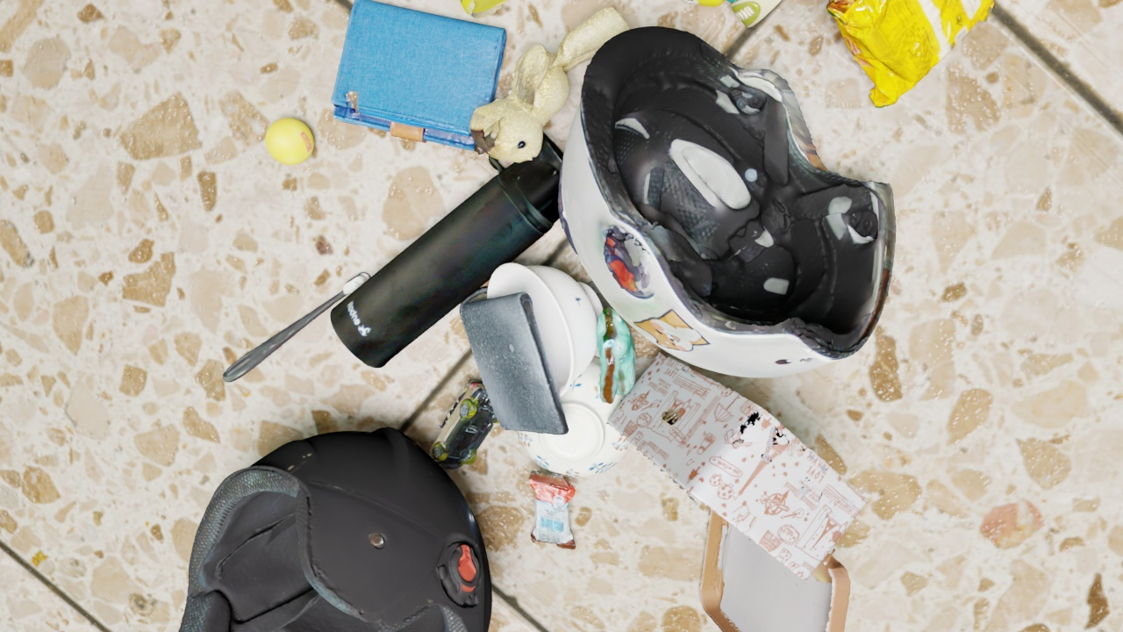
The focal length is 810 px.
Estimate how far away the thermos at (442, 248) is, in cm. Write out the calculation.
Edges: (343, 343), (560, 165)
Real size across the line of sight ≈ 24.3 cm
Apparent size = √((560 − 343)² + (343 − 165)²) = 281 px
Depth = focal length × real size ÷ apparent size = 810 × 24.3 ÷ 281 = 70.0 cm
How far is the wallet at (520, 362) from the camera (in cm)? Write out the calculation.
Edges: (485, 289), (527, 431)
Real size across the line of sight ≈ 12.3 cm
Apparent size = √((527 − 485)² + (431 − 289)²) = 148 px
Depth = focal length × real size ÷ apparent size = 810 × 12.3 ÷ 148 = 67.3 cm
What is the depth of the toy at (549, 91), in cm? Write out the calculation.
Edges: (615, 9), (489, 157)
Real size across the line of sight ≈ 15.5 cm
Apparent size = √((615 − 489)² + (157 − 9)²) = 194 px
Depth = focal length × real size ÷ apparent size = 810 × 15.5 ÷ 194 = 64.7 cm
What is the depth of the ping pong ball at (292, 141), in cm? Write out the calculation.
Edges: (264, 141), (314, 141)
Real size across the line of sight ≈ 4.4 cm
Apparent size = 314 − 264 = 50 px
Depth = focal length × real size ÷ apparent size = 810 × 4.4 ÷ 50 = 71.3 cm
